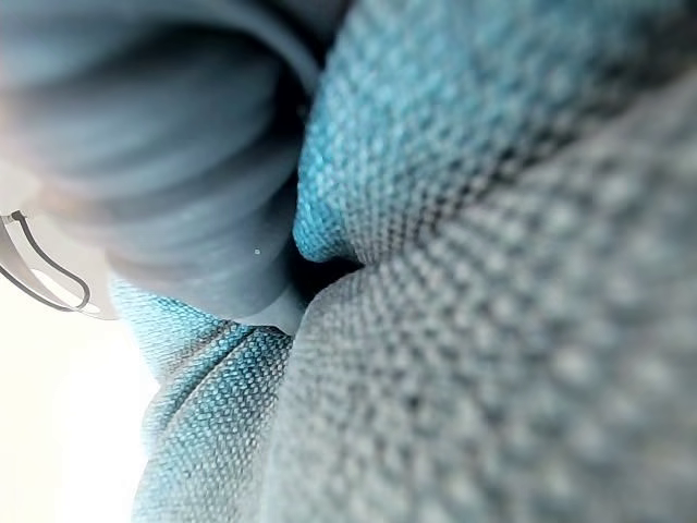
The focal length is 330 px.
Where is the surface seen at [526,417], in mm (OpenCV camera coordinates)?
(17, 13, 31)

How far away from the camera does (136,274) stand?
0.199 ft

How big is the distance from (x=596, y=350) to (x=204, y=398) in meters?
0.073

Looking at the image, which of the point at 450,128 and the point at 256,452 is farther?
the point at 256,452

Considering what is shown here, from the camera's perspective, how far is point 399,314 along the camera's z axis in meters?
0.045

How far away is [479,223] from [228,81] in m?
0.032

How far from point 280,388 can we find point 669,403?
0.179 ft

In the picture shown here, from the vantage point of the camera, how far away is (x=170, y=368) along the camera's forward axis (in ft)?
0.294

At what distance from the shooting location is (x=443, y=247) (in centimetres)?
4.3

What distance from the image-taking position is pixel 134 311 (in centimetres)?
8.6

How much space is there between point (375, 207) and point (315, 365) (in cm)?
2.7

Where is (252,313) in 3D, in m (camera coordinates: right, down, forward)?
(-0.018, 0.008, 0.068)

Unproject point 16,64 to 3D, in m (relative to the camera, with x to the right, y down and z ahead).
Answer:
(-0.032, -0.021, 0.031)

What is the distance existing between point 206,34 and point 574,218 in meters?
0.039

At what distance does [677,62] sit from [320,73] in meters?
0.032

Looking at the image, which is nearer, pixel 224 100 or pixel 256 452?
pixel 224 100

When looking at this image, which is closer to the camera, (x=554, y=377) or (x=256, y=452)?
(x=554, y=377)

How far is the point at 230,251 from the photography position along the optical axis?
0.052 metres

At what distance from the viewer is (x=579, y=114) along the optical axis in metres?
0.030

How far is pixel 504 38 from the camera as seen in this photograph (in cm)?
2.9

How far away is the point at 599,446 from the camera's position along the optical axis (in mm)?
23
